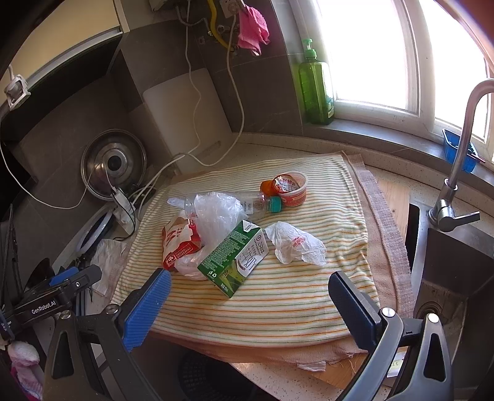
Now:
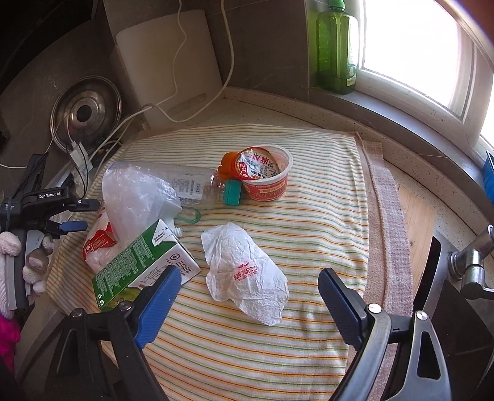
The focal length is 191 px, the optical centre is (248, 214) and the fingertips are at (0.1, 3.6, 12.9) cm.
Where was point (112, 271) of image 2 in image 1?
[218, 255]
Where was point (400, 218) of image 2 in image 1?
[382, 198]
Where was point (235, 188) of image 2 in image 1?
[277, 200]
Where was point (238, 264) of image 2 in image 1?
[293, 239]
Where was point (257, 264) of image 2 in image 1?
[304, 236]
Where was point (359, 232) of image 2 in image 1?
[356, 210]
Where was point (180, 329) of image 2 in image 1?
[265, 288]
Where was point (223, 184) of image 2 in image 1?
[269, 200]
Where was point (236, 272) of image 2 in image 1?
[293, 243]
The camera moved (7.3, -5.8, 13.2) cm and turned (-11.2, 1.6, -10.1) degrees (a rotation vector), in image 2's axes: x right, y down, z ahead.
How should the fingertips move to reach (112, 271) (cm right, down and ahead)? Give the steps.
In image 1: (218, 255)
Lens distortion: too large to triangulate
Depth ~ 14.0 cm
Right of the camera ~ -12.8 cm
Down from the camera ~ 5.4 cm
Offset = (right, down, depth) - fingertips = (-12.8, 5.4, 14.0) - (0.1, 3.6, 12.9) = (-12.9, 1.8, 1.1) cm
Between the fingers? no
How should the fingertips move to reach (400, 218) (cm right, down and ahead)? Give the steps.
In image 1: (382, 198)
Lens distortion: large, but it has little effect on this depth
With the camera's turn undone = (382, 198) rotated by (11.2, -1.6, 10.1) degrees = (381, 184)
Shift in y = 184 - 218 = -34 px
Pixels from centre = 184 - 214 = -30 px
Depth = (focal length * move down - pixels from centre * move ahead) / shift = (191 * (-5.8) - (-30) * 13.2) / (-34) = (-1107.8 - (-396)) / (-34) = -711.8 / (-34) = 20.9 cm
Right of the camera ~ 21.7 cm
Down from the camera ~ 0.6 cm
Offset = (right, down, depth) - fingertips = (21.7, 0.6, 20.9) - (0.1, 3.6, 12.9) = (21.6, -3.0, 8.0) cm
Between the fingers? no
